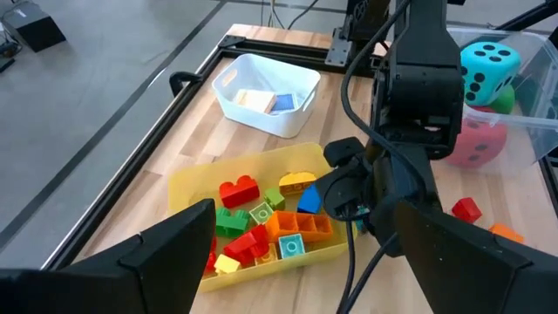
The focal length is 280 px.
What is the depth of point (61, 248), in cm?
43.1
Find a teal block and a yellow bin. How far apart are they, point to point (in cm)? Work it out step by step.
Teal block: at (291, 244), depth: about 39.8 cm
Yellow bin: at (194, 182), depth: about 48.2 cm
Offset in the image plane: about 18.1 cm
Depth offset = 48.2 - 39.8 = 8.4 cm
Straight-line distance = sqrt(offset in the image plane^2 + depth offset^2) = sqrt(18.1^2 + 8.4^2) = 20.0 cm
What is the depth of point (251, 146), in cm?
57.3
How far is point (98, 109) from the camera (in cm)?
204.0
